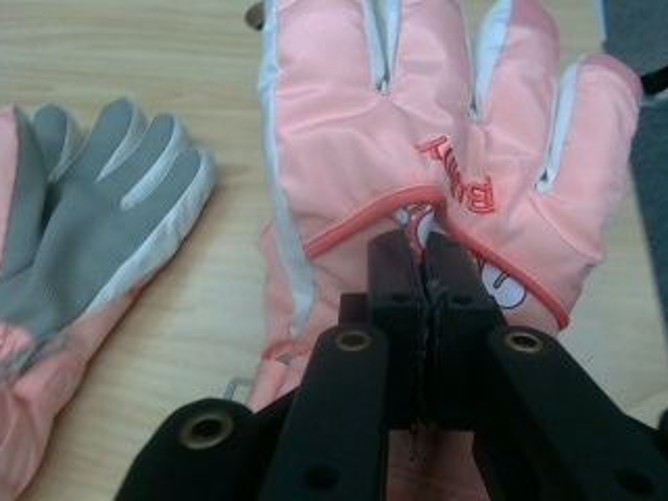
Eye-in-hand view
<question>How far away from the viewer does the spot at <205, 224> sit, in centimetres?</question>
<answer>About 25.8 centimetres from the camera.</answer>
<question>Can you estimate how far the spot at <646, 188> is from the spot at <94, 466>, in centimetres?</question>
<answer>Somewhere around 114.1 centimetres.</answer>
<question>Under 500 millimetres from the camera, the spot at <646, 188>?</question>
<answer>no</answer>
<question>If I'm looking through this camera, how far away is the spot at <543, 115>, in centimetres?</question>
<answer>13.1 centimetres.</answer>
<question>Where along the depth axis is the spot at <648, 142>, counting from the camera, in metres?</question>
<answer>The spot at <648, 142> sits about 1.039 metres away.</answer>
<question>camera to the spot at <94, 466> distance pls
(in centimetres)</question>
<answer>The spot at <94, 466> sits about 19.5 centimetres away.</answer>
